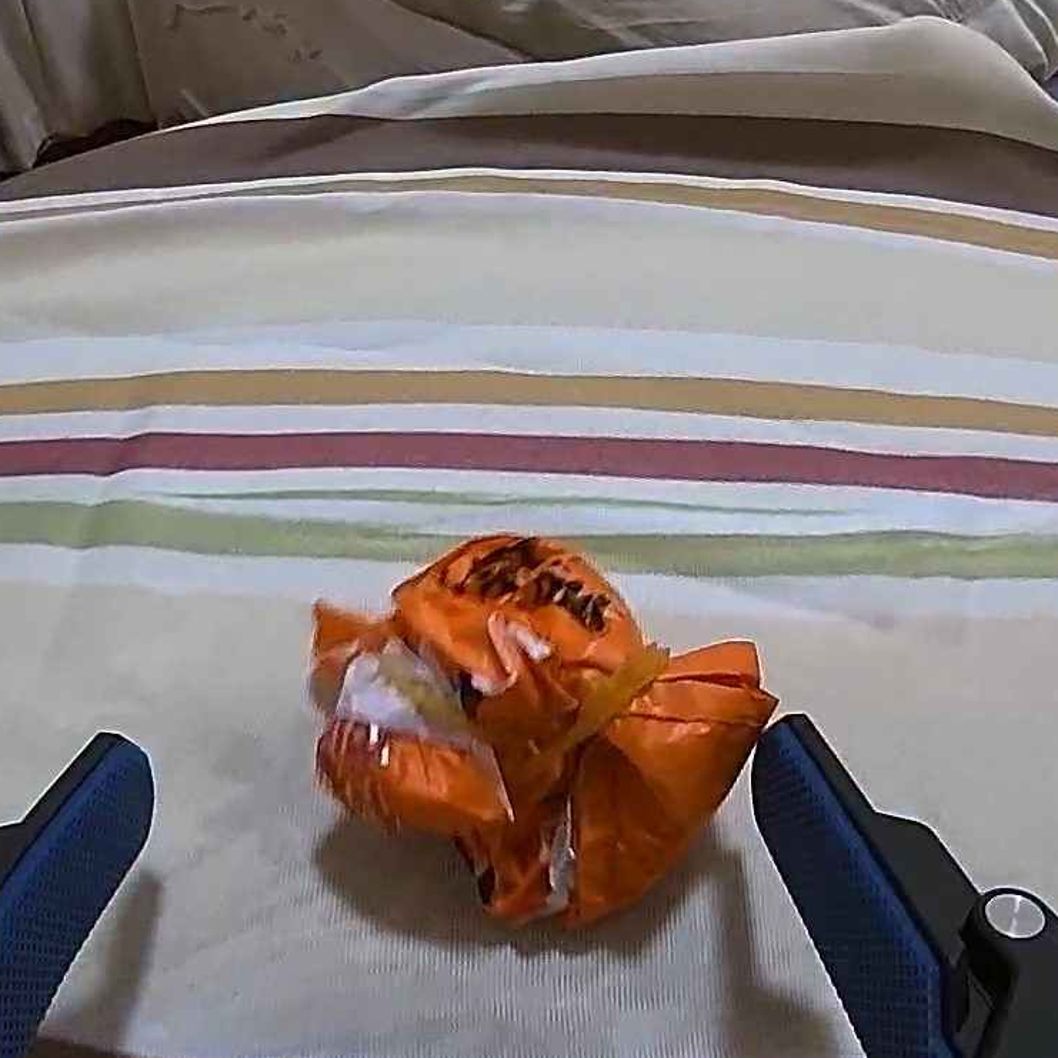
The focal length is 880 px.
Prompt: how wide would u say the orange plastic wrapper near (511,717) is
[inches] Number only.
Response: 1.6

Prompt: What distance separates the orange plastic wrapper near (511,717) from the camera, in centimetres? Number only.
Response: 10.4

